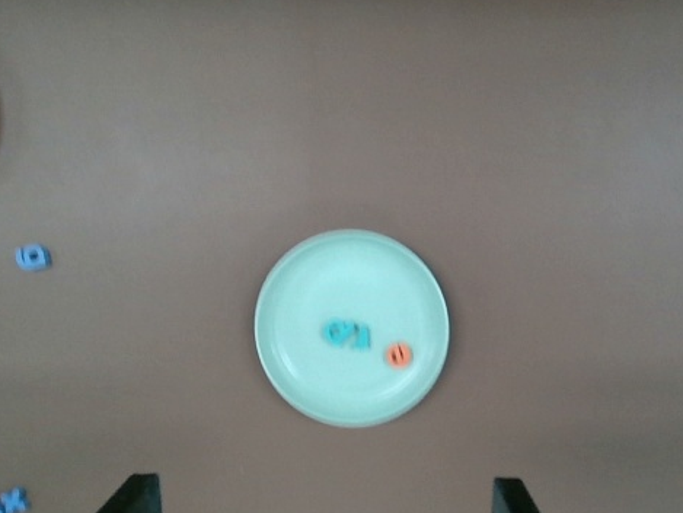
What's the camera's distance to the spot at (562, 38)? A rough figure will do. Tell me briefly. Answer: 57 cm or so.
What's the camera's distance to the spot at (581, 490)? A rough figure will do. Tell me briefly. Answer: 57 cm or so.
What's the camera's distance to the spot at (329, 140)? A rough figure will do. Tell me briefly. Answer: 60 cm or so.
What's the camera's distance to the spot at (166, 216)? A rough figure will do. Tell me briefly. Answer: 62 cm or so.
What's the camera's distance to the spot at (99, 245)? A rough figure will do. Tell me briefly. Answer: 63 cm or so.
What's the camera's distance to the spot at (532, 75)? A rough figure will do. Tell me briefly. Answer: 57 cm or so.
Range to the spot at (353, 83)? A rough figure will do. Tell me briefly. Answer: Approximately 59 cm.
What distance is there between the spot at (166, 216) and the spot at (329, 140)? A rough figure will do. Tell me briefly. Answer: Just about 19 cm.
